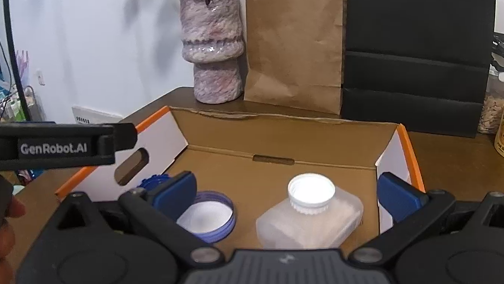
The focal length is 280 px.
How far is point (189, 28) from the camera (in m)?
0.52
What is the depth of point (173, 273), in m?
0.05
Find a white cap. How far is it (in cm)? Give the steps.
Position in the image: (310, 191)
Edge pixels: (288, 193), (334, 193)
Apparent size = 334 − 288 = 46 px
Physical size ≈ 4.1 cm
Depth = focal length × physical size ÷ apparent size = 280 × 4.1 ÷ 46 = 25.0 cm
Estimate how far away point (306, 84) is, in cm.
53.2
